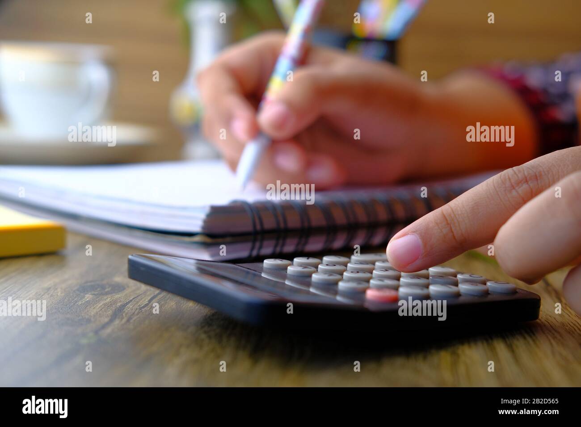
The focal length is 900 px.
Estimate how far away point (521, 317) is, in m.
0.331
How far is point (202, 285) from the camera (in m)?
0.319
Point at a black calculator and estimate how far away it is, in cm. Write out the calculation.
Location: (337, 293)
Opposite edges: (128, 273), (538, 305)
Size in the image = √((538 - 128)² + (305 - 273)²) = 411 px
True size ≈ 14.9 cm
Depth = focal length · true size / size in the image = 900 · 14.9 / 411 = 32.6 cm
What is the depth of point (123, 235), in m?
0.431
